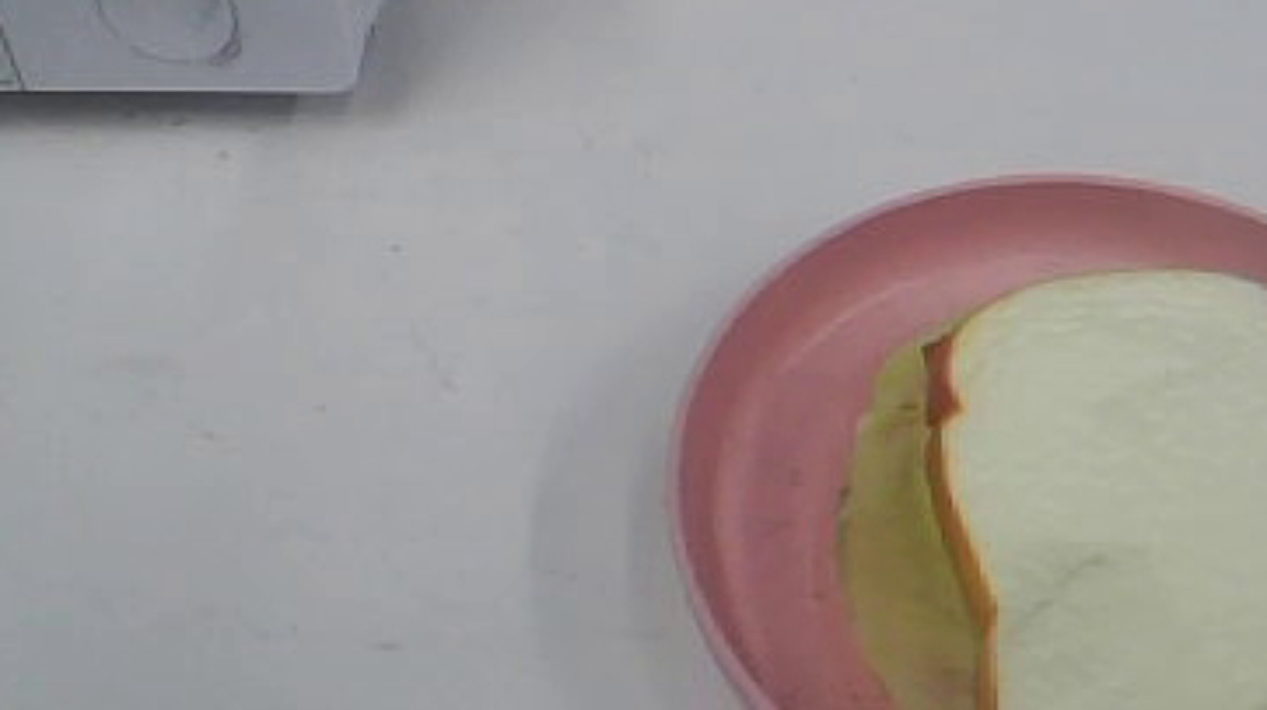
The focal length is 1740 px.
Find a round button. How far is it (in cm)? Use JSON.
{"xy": [169, 12], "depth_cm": 48.1}
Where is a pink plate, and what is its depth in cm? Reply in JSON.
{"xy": [782, 382], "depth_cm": 45.1}
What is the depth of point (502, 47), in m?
0.55
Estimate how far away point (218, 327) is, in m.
0.47
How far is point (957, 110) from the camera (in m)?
0.54
